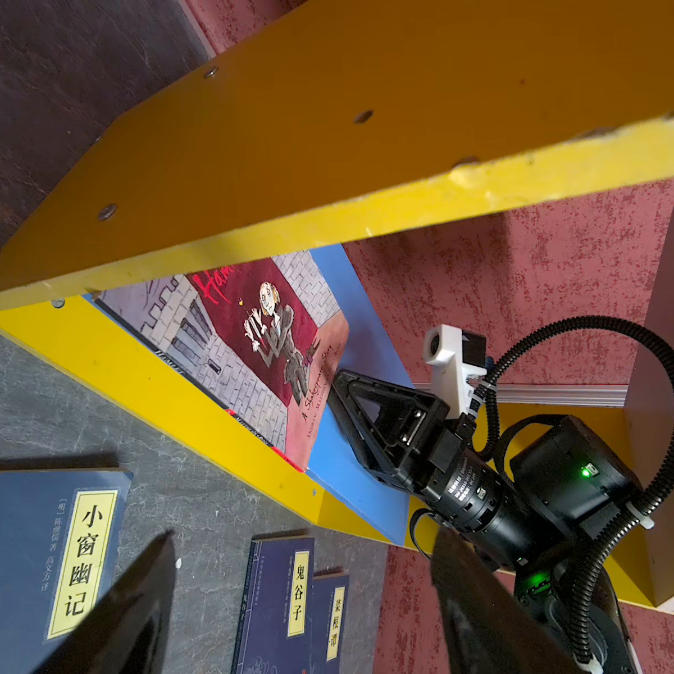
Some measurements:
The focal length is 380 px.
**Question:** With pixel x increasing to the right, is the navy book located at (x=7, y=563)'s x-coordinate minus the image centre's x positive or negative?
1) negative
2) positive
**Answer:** 1)

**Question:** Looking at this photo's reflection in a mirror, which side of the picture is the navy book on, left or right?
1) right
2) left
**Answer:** 1)

